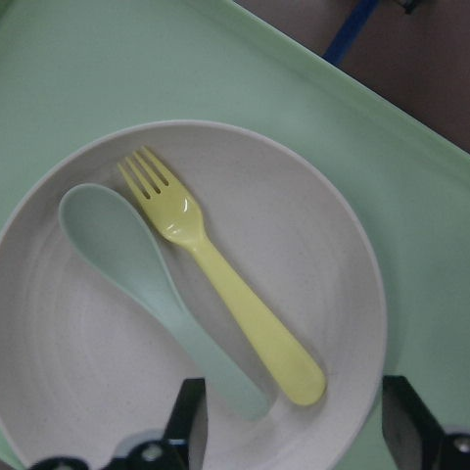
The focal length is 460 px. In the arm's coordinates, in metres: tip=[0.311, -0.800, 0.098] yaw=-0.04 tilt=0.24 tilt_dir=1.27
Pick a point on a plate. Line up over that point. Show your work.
Plate: pixel (82, 369)
Going straight down, the gripper lands at: (275, 367)
Error right in the picture ≈ -0.101 m
Error up in the picture ≈ 0.000 m
Picture right, in the arm's axes = (cos(yaw), sin(yaw)) = (cos(-0.04), sin(-0.04)) = (0.999, -0.040)
Picture up, in the arm's axes = (-sin(yaw), cos(yaw)) = (0.040, 0.999)
Move = error right × picture right + error up × picture up = -0.101 × (0.999, -0.040) + 0.000 × (0.040, 0.999) = (-0.101, 0.004) m
Goal = tip + move = (0.311, -0.800) + (-0.101, 0.004) = (0.210, -0.796) m
Length of the move = √((-0.101)² + 0.004²) = 0.101 m
Lined up to begin with (within 0.02 m)? 0.101 ≥ 0.02, so no
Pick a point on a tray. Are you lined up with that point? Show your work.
Tray: pixel (45, 77)
Going straight down, the gripper lands at: (275, 367)
Error right in the picture ≈ -0.125 m
Error up in the picture ≈ 0.160 m
Picture right, in the arm's axes = (cos(yaw), sin(yaw)) = (cos(-0.04), sin(-0.04)) = (0.999, -0.040)
Picture up, in the arm's axes = (-sin(yaw), cos(yaw)) = (0.040, 0.999)
Move = error right × picture right + error up × picture up = -0.125 × (0.999, -0.040) + 0.160 × (0.040, 0.999) = (-0.118, 0.165) m
Goal = tip + move = (0.311, -0.800) + (-0.118, 0.165) = (0.193, -0.635) m
Length of the move = √((-0.118)² + 0.165²) = 0.203 m
Lined up (within 0.02 m)? 0.203 ≥ 0.02, so no
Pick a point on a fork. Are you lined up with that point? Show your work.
Fork: pixel (164, 200)
Going straight down, the gripper lands at: (275, 367)
Error right in the picture ≈ -0.057 m
Error up in the picture ≈ 0.088 m
Picture right, in the arm's axes = (cos(yaw), sin(yaw)) = (cos(-0.04), sin(-0.04)) = (0.999, -0.040)
Picture up, in the arm's axes = (-sin(yaw), cos(yaw)) = (0.040, 0.999)
Move = error right × picture right + error up × picture up = -0.057 × (0.999, -0.040) + 0.088 × (0.040, 0.999) = (-0.053, 0.090) m
Goal = tip + move = (0.311, -0.800) + (-0.053, 0.090) = (0.258, -0.710) m
Length of the move = √((-0.053)² + 0.090²) = 0.104 m
Lined up (within 0.02 m)? 0.104 ≥ 0.02, so no
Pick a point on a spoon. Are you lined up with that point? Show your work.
Spoon: pixel (104, 227)
Going straight down, the gripper lands at: (275, 367)
Error right in the picture ≈ -0.089 m
Error up in the picture ≈ 0.074 m
Picture right, in the arm's axes = (cos(yaw), sin(yaw)) = (cos(-0.04), sin(-0.04)) = (0.999, -0.040)
Picture up, in the arm's axes = (-sin(yaw), cos(yaw)) = (0.040, 0.999)
Move = error right × picture right + error up × picture up = -0.089 × (0.999, -0.040) + 0.074 × (0.040, 0.999) = (-0.086, 0.077) m
Goal = tip + move = (0.311, -0.800) + (-0.086, 0.077) = (0.225, -0.723) m
Length of the move = √((-0.086)² + 0.077²) = 0.115 m
Lined up (within 0.02 m)? 0.115 ≥ 0.02, so no
